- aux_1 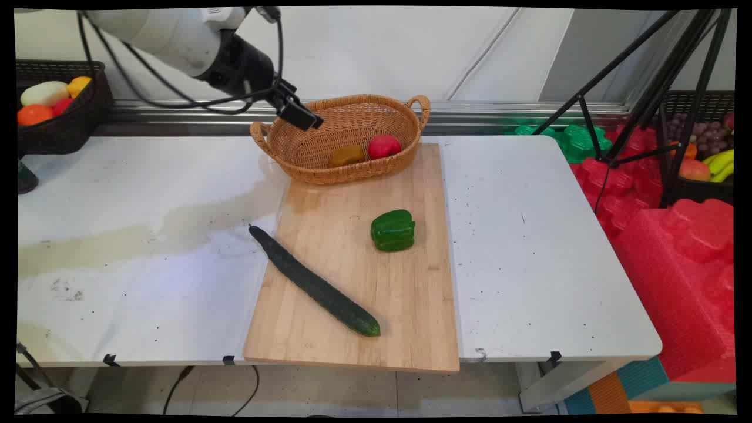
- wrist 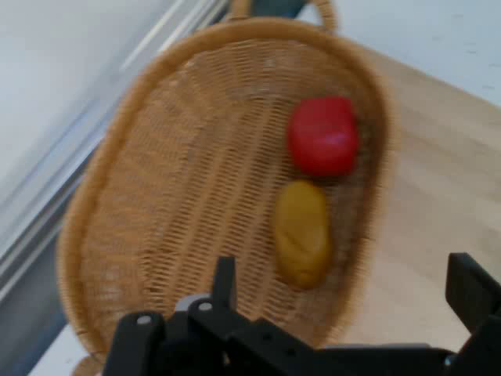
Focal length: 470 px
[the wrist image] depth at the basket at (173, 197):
49 cm
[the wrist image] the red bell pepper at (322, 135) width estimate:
6 cm
